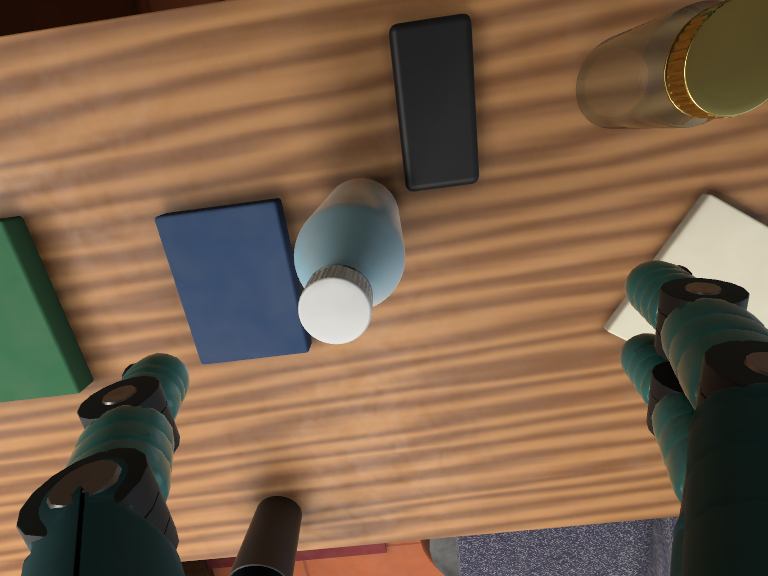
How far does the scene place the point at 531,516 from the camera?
51.5 centimetres

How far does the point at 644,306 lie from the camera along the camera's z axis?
10.7 centimetres

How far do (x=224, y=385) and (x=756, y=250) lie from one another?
536 millimetres

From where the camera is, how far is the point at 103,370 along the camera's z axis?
44.5cm

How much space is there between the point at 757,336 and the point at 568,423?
441 mm

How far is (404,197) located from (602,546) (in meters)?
0.864

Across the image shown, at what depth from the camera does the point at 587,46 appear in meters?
0.337

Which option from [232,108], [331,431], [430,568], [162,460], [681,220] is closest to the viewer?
[162,460]

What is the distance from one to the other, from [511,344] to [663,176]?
0.673 ft

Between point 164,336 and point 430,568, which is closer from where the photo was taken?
point 164,336

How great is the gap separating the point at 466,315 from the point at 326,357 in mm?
151

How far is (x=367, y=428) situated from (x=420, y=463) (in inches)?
3.10

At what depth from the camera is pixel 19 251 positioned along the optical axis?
14.86 inches

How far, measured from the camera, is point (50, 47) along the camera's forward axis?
0.338 metres

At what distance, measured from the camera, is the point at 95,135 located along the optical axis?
36.2 cm

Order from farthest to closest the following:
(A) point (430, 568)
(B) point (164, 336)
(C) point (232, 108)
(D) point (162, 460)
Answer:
(A) point (430, 568), (B) point (164, 336), (C) point (232, 108), (D) point (162, 460)

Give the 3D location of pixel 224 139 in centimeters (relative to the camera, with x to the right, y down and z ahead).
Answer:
(-13.8, -12.9, 36.3)

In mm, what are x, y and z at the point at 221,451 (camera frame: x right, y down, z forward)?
(-187, 189, 482)

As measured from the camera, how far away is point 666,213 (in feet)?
1.258

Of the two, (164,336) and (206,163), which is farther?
(164,336)

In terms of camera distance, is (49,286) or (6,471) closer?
(49,286)

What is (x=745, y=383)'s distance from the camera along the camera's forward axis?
0.062 metres

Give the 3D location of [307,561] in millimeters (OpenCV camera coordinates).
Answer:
(-292, 1043, 1594)
